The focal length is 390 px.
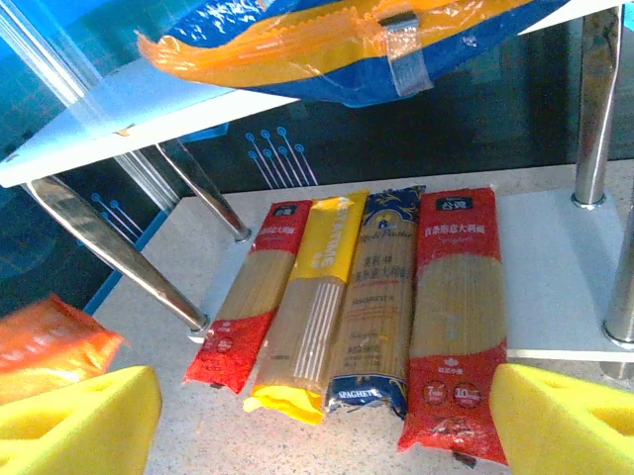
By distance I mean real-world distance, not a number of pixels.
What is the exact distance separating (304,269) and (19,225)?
23.20 inches

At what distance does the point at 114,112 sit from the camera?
11.90 inches

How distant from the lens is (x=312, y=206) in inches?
21.64

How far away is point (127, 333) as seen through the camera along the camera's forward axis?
676 millimetres

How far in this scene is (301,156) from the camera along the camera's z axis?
2.337 ft

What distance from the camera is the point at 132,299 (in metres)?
0.74

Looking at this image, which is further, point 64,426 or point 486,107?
point 486,107

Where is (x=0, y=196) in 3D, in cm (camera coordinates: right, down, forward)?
(-56.8, -8.1, 68.5)

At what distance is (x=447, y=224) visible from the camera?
1.384 feet

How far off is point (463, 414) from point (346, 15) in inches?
11.16

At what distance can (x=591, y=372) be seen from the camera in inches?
14.08

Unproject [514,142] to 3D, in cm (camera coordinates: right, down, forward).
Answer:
(27.6, -14.0, 54.3)

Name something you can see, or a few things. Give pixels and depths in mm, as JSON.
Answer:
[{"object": "blue bag", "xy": [328, 41], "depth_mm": 131}]

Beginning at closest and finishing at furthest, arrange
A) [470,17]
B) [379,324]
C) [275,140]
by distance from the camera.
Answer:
[470,17] < [379,324] < [275,140]

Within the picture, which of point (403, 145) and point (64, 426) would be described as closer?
point (64, 426)

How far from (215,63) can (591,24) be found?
0.31 meters

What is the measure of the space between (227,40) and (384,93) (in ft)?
0.20

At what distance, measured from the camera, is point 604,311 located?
12.87 inches
